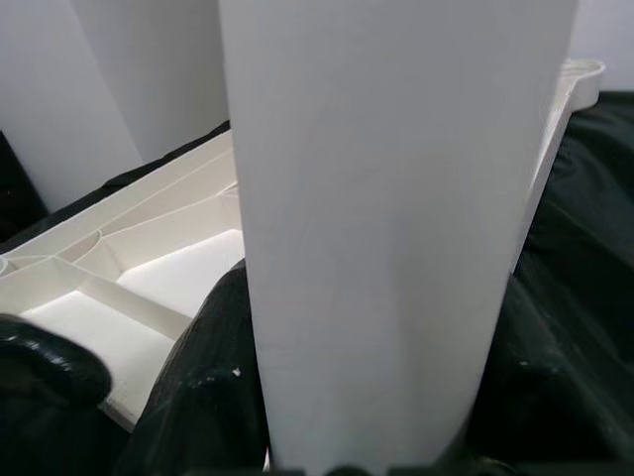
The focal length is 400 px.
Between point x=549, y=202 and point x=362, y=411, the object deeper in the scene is point x=549, y=202.
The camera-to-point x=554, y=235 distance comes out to 27.9 centimetres.
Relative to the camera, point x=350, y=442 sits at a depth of 5.9 centimetres.
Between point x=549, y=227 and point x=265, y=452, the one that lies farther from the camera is point x=549, y=227.
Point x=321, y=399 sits 5.7 centimetres from the camera.
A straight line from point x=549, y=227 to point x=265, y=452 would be 28.7 centimetres long.
